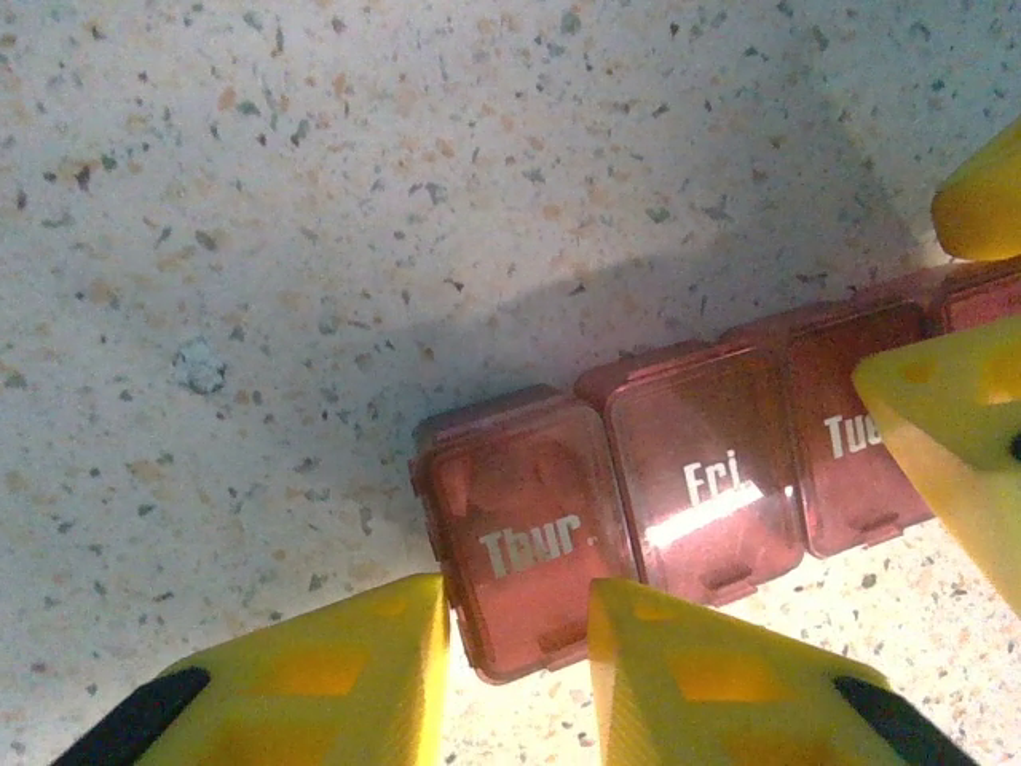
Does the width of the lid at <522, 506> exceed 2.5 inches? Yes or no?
no
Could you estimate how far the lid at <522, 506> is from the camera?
Looks like 3 inches.
